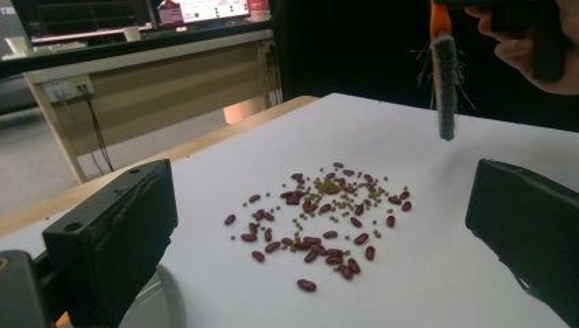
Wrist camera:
How far is it from pixel <176, 189> over to pixel <269, 130> in m? Round it. Leave out the unit.
0.2
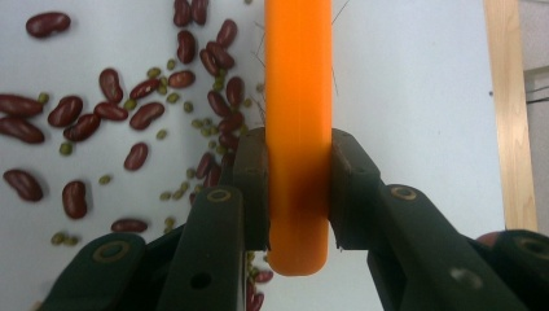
How far is it from pixel <548, 148> over to pixel <425, 114> in m? Round it. Leave out the unit.
1.3
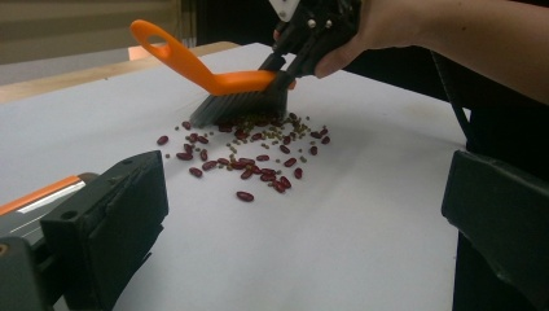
How far is it from pixel <95, 58> over to pixel <495, 240> in m? Round it. Leave out the unit.
1.8
